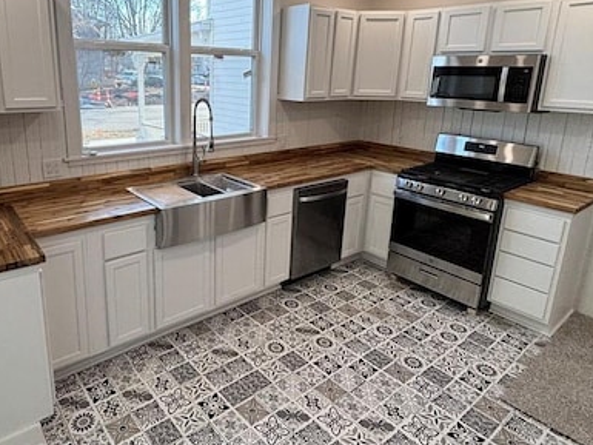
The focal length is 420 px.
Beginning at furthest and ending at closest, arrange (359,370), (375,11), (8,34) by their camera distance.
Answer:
(375,11) > (359,370) > (8,34)

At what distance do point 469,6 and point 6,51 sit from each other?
3201 millimetres

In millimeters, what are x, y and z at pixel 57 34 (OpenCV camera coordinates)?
(-1414, -1116, 2200)

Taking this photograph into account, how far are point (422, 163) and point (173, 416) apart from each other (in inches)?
115

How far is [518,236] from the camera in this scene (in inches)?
125

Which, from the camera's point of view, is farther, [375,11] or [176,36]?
[375,11]

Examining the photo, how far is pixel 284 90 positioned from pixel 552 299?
2428mm

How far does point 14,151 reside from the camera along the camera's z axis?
222 cm

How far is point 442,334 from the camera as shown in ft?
10.3

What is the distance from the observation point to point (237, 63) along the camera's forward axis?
11.1ft

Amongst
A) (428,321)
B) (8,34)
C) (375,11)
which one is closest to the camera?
(8,34)

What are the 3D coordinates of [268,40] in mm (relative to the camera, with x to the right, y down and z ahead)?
(-241, -1539, 3404)

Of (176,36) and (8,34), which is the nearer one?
(8,34)

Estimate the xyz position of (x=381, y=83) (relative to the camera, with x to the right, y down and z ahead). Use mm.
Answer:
(734, -1267, 3844)

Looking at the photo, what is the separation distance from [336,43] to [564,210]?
2053mm

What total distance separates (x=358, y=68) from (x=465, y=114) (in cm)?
98

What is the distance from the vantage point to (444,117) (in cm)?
394

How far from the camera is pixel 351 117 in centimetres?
444

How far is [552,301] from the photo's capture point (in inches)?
124

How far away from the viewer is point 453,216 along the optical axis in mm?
3330

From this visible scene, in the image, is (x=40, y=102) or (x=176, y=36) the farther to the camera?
(x=176, y=36)

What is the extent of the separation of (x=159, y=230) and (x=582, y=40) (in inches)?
115

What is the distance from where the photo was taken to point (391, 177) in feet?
12.2
